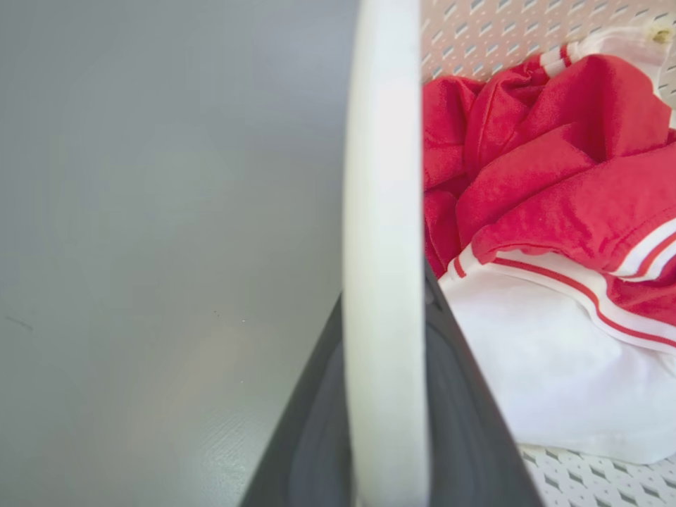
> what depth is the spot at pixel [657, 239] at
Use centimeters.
From the viewpoint of this photo, the spot at pixel [657, 239] is 13.0 cm away.
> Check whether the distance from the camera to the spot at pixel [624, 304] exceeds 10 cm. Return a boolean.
true
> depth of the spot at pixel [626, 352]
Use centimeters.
From where the picture was taken, the spot at pixel [626, 352] is about 14.7 cm away.
